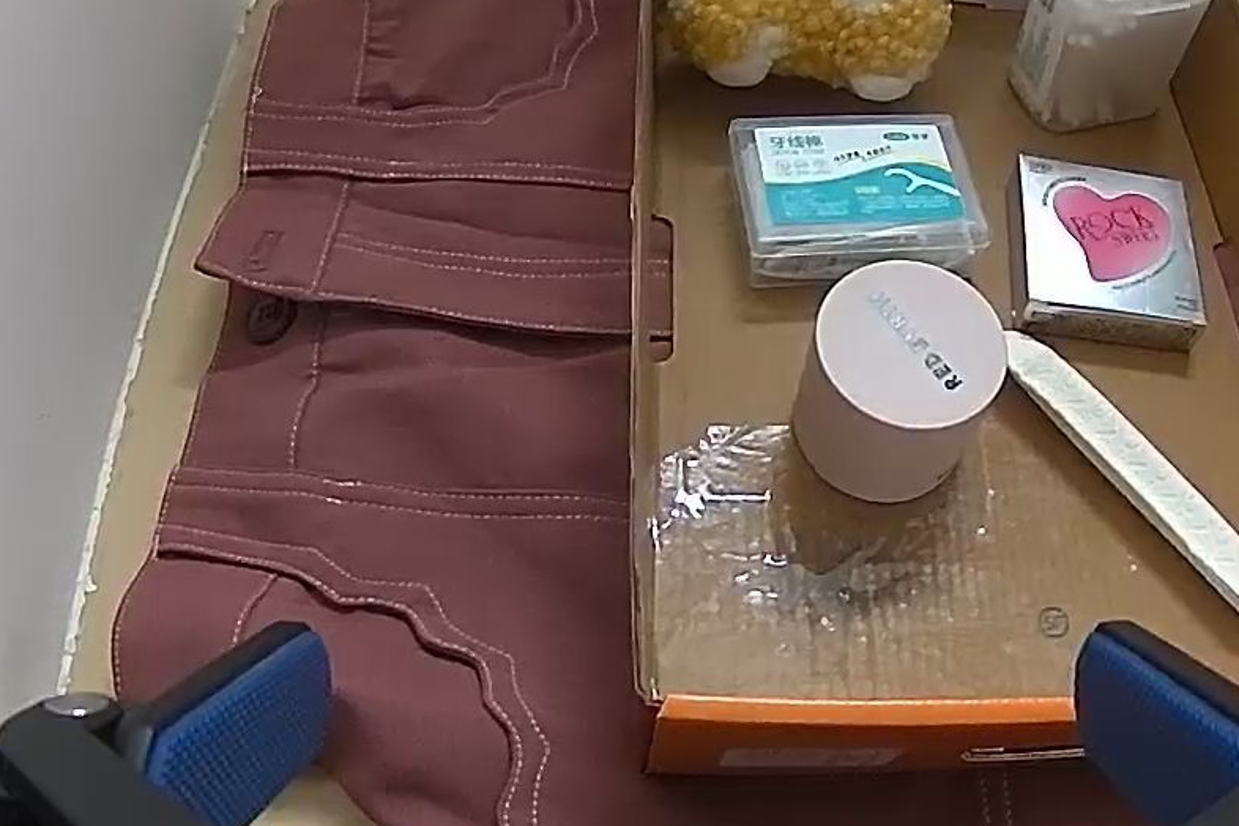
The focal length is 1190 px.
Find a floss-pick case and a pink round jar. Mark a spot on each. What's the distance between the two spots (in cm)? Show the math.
Floss-pick case: at (855, 197), depth ≈ 38.3 cm
Pink round jar: at (897, 379), depth ≈ 31.7 cm
Difference in the image plane ≈ 5.7 cm
Depth difference = 38.3 − 31.7 = 6.6 cm
Distance = √(difference in the image plane² + depth difference²) = √(5.7² + 6.6²) = 8.7 cm
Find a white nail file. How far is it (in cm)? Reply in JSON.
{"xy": [1146, 472], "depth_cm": 34.6}
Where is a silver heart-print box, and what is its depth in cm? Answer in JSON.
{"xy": [1108, 253], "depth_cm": 38.8}
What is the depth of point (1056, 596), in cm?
33.8
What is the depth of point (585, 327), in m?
0.37
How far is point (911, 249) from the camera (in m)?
0.38
